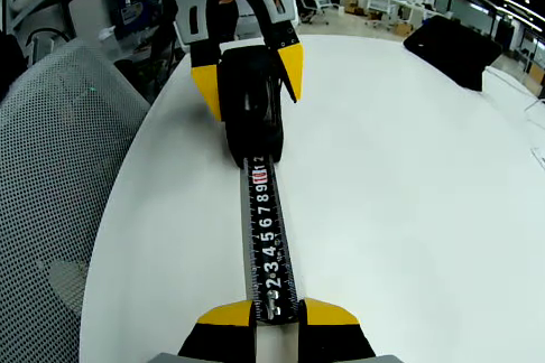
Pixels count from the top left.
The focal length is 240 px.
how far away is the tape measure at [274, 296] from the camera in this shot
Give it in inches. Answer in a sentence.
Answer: The tape measure at [274, 296] appears at a camera distance of 4.6 in.
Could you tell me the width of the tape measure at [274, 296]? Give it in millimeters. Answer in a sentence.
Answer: Measured across, the tape measure at [274, 296] comes to 23 mm.
